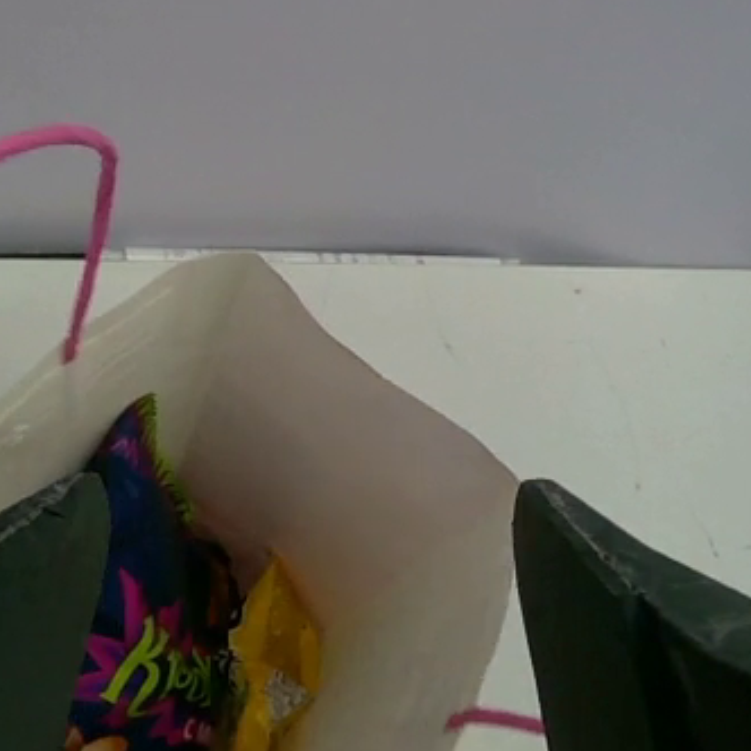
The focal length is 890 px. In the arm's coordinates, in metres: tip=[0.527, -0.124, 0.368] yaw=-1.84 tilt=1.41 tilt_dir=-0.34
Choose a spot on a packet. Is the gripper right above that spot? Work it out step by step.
Packet: pixel (152, 695)
Spot straight below the gripper: (104, 714)
Offset right in the image ≈ 0.019 m
Offset up in the image ≈ 0.009 m
Image right, in the arm's axes = (cos(yaw), sin(yaw)) = (cos(-1.84), sin(-1.84)) = (-0.266, -0.964)
Image up, in the arm's axes = (-sin(yaw), cos(yaw)) = (0.964, -0.266)
Move = offset right × image right + offset up × image up = 0.019 × (-0.266, -0.964) + 0.009 × (0.964, -0.266) = (0.004, -0.021) m
Target = tip + move = (0.527, -0.124) + (0.004, -0.021) = (0.531, -0.145) m
Length of the move = √(0.004² + (-0.021)²) = 0.021 m
Lined up (within 0.02 m)? 0.021 ≥ 0.02, so no
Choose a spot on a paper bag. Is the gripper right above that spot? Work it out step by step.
Paper bag: pixel (297, 451)
Spot straight below the gripper: (104, 714)
Offset right in the image ≈ 0.046 m
Offset up in the image ≈ 0.080 m
Image right, in the arm's axes = (cos(yaw), sin(yaw)) = (cos(-1.84), sin(-1.84)) = (-0.266, -0.964)
Image up, in the arm's axes = (-sin(yaw), cos(yaw)) = (0.964, -0.266)
Move = offset right × image right + offset up × image up = 0.046 × (-0.266, -0.964) + 0.080 × (0.964, -0.266) = (0.065, -0.066) m
Target = tip + move = (0.527, -0.124) + (0.065, -0.066) = (0.592, -0.190) m
Length of the move = √(0.065² + (-0.066)²) = 0.093 m
Lined up (within 0.02 m)? 0.093 ≥ 0.02, so no
